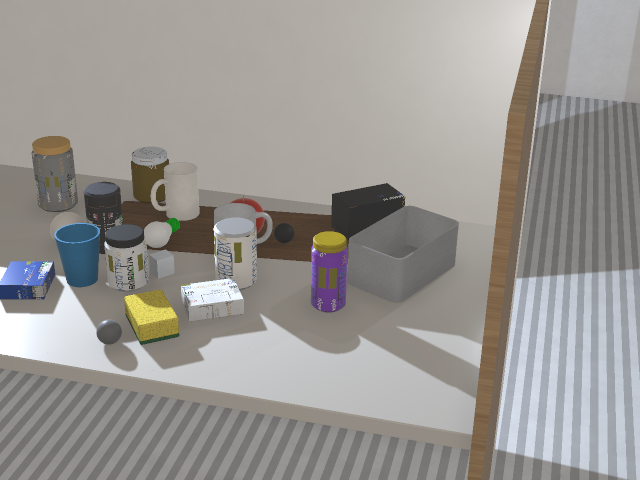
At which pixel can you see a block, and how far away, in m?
(161, 264), 1.728 m

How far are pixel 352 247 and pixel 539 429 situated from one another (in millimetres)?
1190

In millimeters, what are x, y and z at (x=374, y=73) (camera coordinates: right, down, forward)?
(121, -370, 2155)

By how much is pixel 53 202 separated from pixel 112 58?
49.7 centimetres

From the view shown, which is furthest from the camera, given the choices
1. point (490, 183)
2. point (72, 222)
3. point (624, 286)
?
point (624, 286)

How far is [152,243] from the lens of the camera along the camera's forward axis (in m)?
1.813

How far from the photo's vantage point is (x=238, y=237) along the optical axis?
1.654 metres

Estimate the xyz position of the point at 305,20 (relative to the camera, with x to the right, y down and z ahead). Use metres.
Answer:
(-0.032, -0.485, 2.140)

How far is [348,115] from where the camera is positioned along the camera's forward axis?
2.214 metres

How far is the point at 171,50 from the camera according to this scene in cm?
225.3

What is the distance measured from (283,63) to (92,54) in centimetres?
47.4

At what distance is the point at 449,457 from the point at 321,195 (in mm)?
773

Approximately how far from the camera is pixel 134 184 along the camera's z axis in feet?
6.570

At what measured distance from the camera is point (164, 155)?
6.517 ft

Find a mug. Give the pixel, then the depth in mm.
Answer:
[179,191], 1913 mm

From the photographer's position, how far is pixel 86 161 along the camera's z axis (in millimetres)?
2447

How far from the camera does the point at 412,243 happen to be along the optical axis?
1.852 metres

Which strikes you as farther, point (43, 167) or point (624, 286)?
point (624, 286)

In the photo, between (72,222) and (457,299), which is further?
(72,222)
